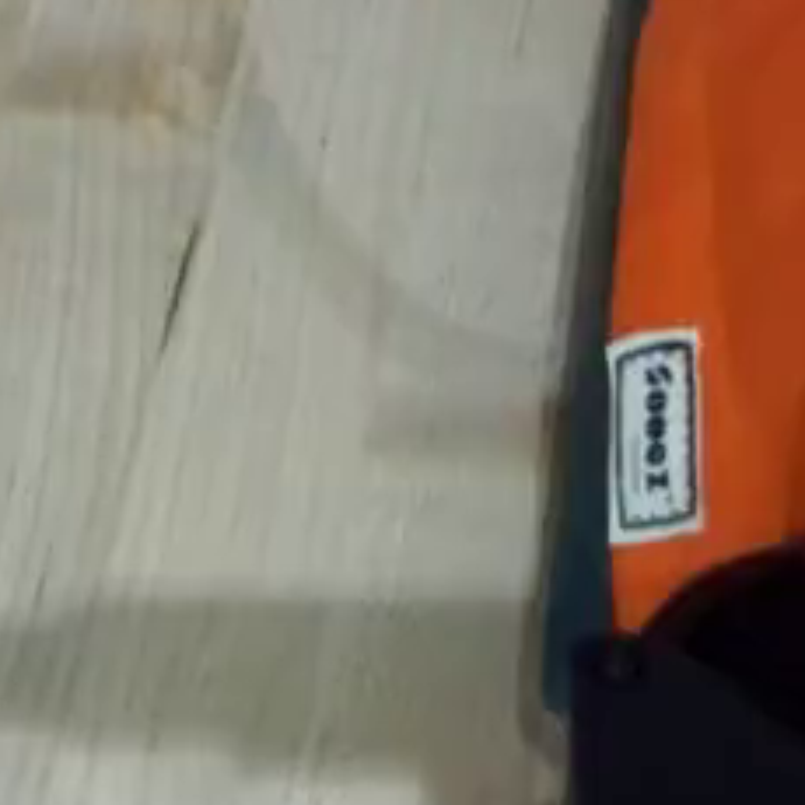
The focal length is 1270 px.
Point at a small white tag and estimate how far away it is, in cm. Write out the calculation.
Location: (652, 358)
Endpoints: (656, 334), (656, 540)
Span in pixels = 540 - 334 = 206 px
True span: about 3.7 cm
Distance from the camera = focal length * true span / span in pixels = 1270 * 3.7 / 206 = 22.8 cm
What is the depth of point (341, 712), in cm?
25.5
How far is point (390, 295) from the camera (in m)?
0.28
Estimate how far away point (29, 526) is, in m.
0.26
